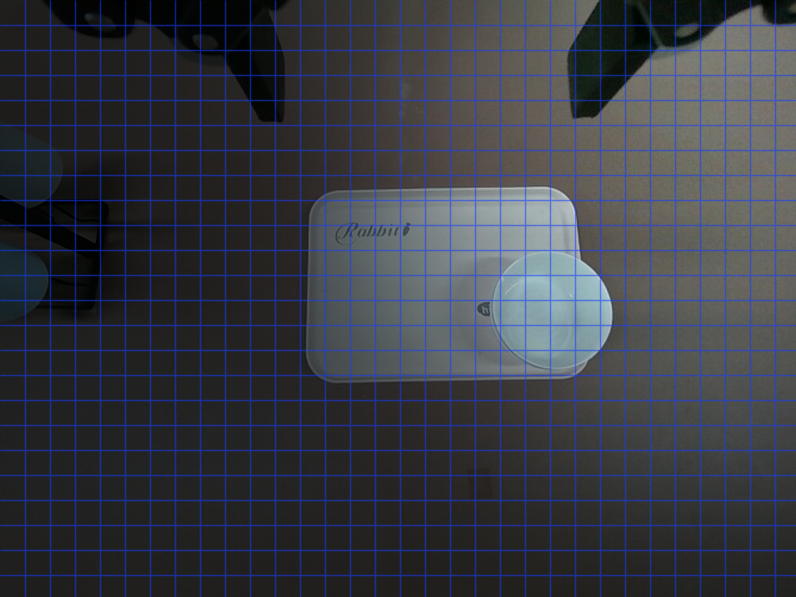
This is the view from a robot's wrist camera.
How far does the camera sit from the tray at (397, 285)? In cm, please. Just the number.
54.6

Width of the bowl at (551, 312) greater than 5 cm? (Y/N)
Y

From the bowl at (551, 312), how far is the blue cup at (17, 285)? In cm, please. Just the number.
52.8

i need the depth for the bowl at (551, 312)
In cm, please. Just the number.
51.9

